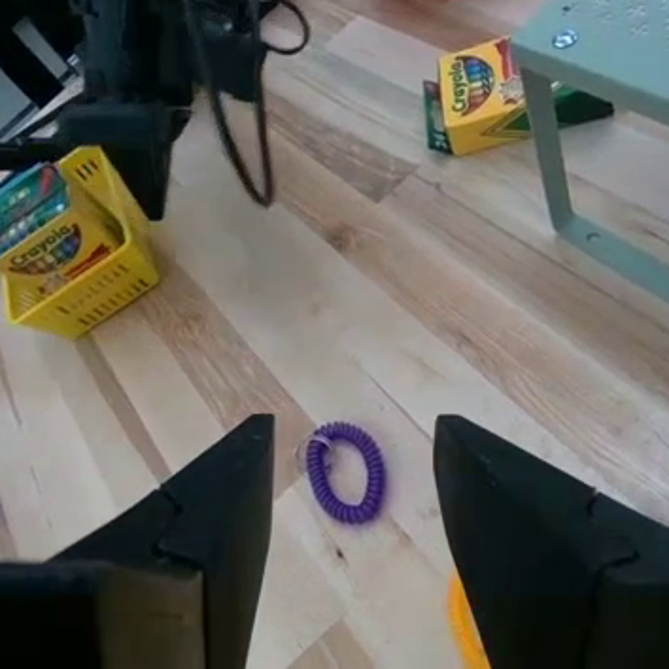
Operator: A vertical line starts at the photo's centre and slides sideways. To reach a side edge without ever crossing the basket seen at [67, 310], which way should it slide, left or right?
[1] left
[2] right
Robot: 2
Operator: Scanning this image right to left, as in Arabic, would you reach the box seen at [475, 110] before or after the centre?
[1] after
[2] before
Robot: 2
